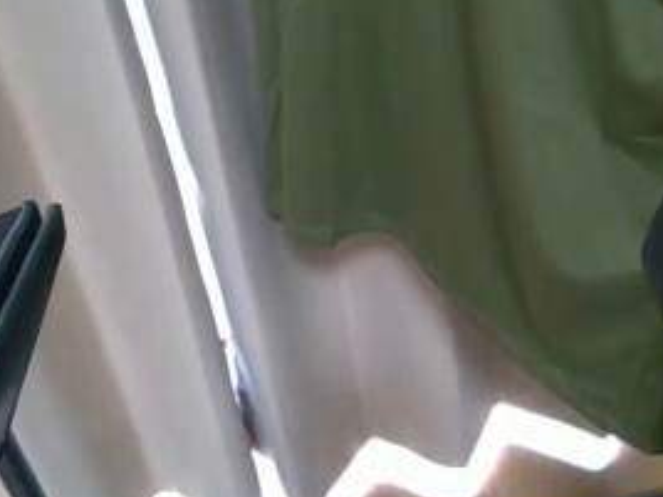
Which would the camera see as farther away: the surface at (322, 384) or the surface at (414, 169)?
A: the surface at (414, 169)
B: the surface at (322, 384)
B
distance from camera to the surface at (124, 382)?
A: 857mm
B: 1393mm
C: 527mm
A
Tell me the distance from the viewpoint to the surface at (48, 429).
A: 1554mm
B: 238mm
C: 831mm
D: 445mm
C
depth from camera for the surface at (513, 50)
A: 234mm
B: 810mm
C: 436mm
C
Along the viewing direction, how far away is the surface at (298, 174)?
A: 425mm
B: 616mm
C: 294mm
B
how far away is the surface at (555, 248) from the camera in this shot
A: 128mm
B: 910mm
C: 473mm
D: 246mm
C
